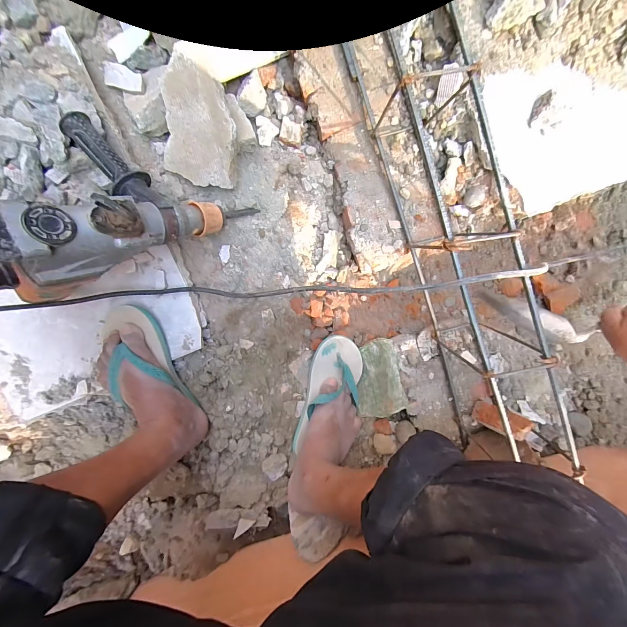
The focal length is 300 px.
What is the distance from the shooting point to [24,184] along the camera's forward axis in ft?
1.57

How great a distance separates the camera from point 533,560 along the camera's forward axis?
8.50 inches

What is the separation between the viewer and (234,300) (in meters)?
0.58

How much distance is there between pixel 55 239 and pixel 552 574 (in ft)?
1.74

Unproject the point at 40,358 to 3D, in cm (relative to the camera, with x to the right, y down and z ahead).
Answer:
(-49.8, 8.2, 54.8)

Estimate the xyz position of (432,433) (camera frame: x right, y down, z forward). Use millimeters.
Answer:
(160, 161, 404)

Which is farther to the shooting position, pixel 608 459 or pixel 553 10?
pixel 608 459

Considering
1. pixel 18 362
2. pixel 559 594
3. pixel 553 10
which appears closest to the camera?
pixel 559 594

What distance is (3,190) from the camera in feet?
1.61

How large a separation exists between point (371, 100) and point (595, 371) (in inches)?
27.17

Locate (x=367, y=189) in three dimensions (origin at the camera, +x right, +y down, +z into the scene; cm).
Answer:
(10.2, -23.3, 56.4)

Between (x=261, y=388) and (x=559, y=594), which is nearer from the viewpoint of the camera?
(x=559, y=594)

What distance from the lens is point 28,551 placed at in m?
0.26

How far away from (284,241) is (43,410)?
0.56 metres

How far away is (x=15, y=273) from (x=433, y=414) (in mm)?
723

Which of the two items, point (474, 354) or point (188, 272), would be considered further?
point (474, 354)

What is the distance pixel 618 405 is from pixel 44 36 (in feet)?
3.90

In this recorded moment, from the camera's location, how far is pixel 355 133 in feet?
1.82

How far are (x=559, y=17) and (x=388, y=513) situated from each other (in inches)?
28.53

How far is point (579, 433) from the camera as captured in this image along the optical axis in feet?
2.00

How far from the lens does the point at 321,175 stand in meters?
0.59

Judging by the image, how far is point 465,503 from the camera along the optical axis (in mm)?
282

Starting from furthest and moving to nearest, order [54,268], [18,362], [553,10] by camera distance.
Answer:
1. [18,362]
2. [553,10]
3. [54,268]
